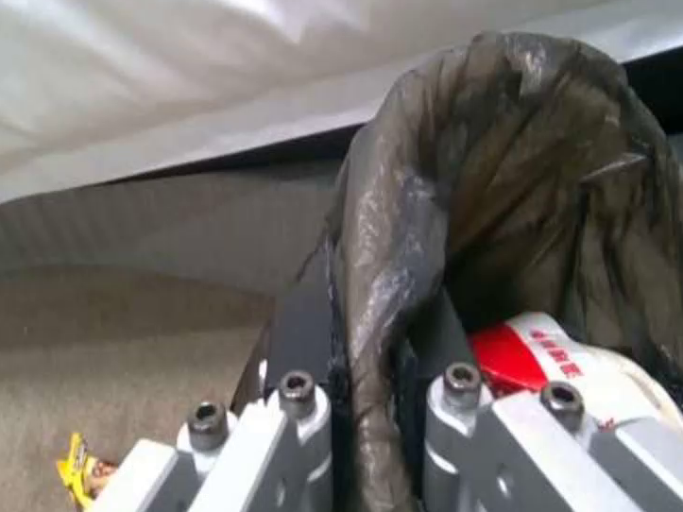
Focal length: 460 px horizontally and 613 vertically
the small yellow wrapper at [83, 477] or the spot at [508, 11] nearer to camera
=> spot at [508, 11]
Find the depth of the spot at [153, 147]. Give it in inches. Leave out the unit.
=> 16.6
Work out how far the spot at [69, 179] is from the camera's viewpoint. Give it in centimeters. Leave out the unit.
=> 43.8
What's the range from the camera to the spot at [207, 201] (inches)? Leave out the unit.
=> 23.0
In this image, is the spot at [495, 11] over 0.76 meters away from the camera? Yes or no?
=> No
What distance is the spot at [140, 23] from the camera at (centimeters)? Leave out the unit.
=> 34.6
